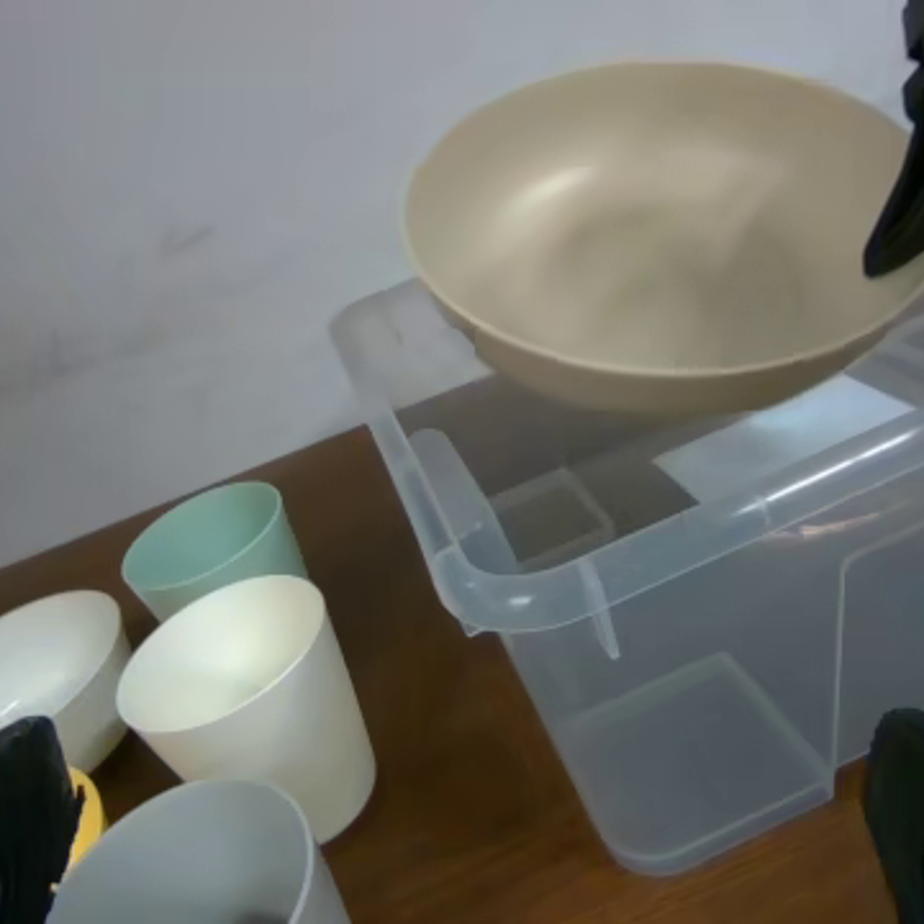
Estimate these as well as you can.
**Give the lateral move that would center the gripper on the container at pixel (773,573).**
2.9 in to the right

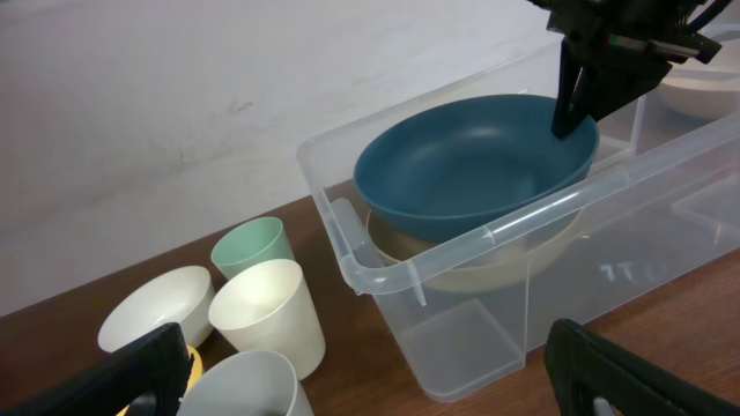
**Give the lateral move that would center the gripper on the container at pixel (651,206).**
6.9 in to the right

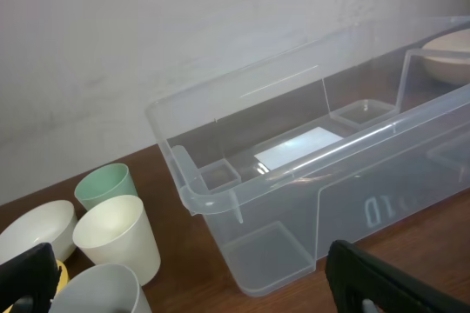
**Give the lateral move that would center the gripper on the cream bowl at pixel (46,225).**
9.2 in to the left

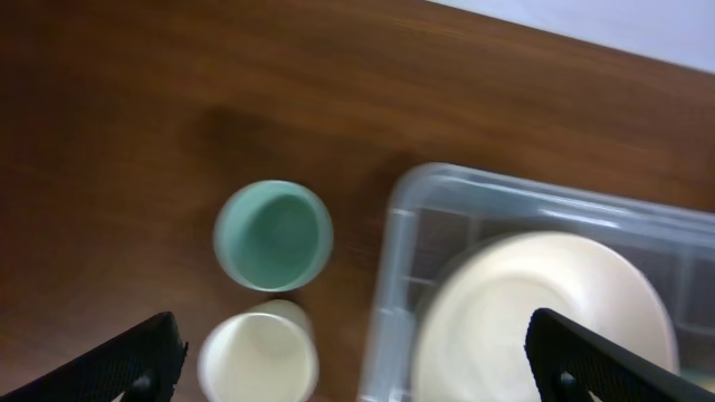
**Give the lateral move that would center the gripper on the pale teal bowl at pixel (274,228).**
3.1 in to the left

